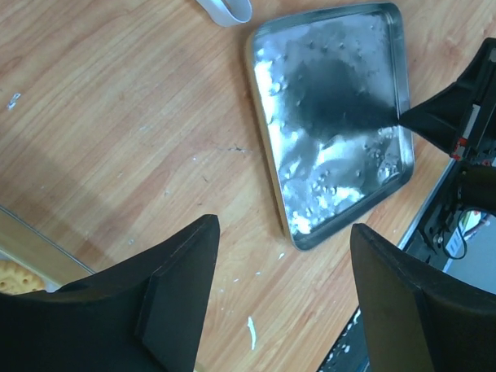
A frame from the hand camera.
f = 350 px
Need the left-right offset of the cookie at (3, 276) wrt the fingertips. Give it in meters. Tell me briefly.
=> Relative to the jaws, the side-to-side position of the cookie at (3, 276) is 0.142 m left.
